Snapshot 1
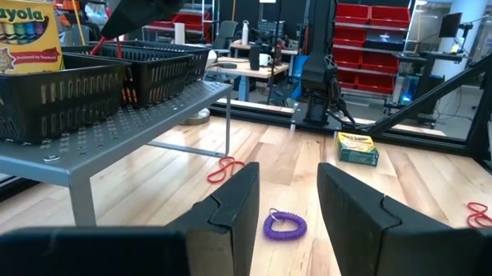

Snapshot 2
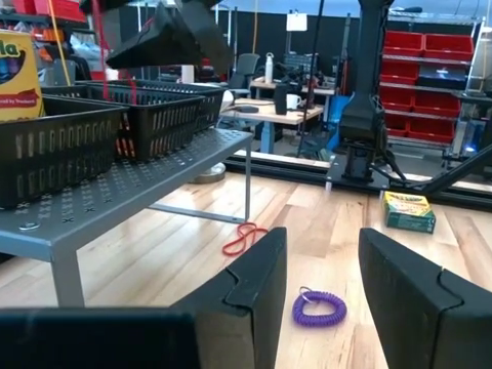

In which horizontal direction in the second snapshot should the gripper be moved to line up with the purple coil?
Right.
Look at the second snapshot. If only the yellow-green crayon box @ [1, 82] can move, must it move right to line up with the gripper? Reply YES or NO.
YES.
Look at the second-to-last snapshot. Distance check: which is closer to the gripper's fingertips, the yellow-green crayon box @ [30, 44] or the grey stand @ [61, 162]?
The grey stand.
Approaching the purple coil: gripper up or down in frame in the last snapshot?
Down.
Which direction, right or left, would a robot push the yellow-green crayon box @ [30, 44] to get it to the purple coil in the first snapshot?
Right.
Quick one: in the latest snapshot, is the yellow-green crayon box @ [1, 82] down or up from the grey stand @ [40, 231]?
Up.
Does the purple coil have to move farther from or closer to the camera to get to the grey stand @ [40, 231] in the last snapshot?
Closer.
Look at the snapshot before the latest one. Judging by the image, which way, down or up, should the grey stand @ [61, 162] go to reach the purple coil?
Down.
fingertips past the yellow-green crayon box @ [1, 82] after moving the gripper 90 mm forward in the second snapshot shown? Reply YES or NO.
NO.
